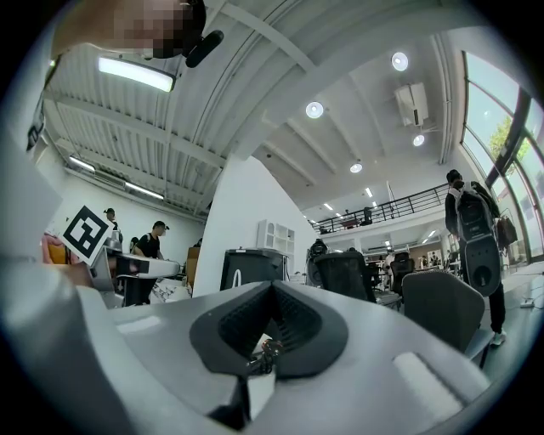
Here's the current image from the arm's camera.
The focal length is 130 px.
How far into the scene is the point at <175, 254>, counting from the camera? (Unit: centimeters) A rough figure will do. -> 335 centimeters
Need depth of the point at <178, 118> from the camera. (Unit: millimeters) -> 1342 millimeters
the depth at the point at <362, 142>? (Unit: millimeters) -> 4567 millimeters
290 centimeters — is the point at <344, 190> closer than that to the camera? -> nope
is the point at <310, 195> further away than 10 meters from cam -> nope
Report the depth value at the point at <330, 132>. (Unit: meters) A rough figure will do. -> 4.57 meters
